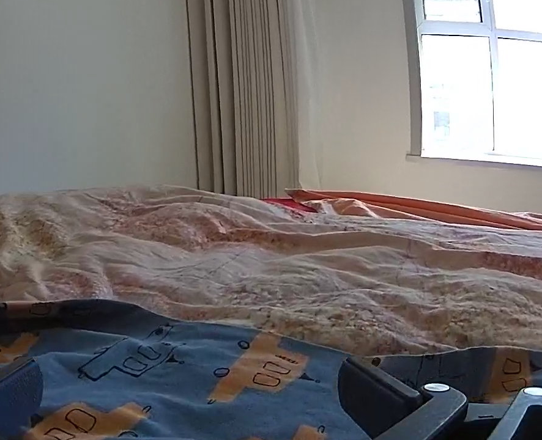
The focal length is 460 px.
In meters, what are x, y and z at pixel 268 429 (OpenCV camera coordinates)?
(0.002, 0.109, 0.222)

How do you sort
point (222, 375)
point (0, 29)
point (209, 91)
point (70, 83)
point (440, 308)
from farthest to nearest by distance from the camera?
point (209, 91) → point (70, 83) → point (0, 29) → point (440, 308) → point (222, 375)

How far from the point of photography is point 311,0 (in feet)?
8.268

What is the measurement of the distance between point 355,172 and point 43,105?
175.2cm

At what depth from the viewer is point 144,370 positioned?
27.4cm

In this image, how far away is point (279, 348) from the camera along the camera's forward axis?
31.2cm

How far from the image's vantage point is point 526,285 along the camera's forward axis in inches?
15.99

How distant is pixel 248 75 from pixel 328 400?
259.3 cm

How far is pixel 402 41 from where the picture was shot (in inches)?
96.83

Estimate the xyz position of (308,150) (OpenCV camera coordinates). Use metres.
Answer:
(0.218, -0.401, 2.621)

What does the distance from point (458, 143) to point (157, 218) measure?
9.132ft

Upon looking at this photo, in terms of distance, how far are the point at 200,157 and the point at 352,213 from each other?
5.882 feet

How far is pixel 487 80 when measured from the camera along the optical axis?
2.907 metres

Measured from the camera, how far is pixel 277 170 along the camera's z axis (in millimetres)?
2690

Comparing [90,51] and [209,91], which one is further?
[209,91]

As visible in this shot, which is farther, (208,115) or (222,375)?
(208,115)

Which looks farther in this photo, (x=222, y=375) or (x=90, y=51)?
(x=90, y=51)

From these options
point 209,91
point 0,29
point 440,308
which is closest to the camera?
point 440,308

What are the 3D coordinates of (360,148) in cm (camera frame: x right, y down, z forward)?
(53.2, -42.0, 266.0)

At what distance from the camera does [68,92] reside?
1847 millimetres

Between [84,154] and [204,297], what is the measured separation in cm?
178.9

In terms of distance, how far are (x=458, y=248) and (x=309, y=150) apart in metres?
2.140

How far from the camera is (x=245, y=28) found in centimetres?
260.4
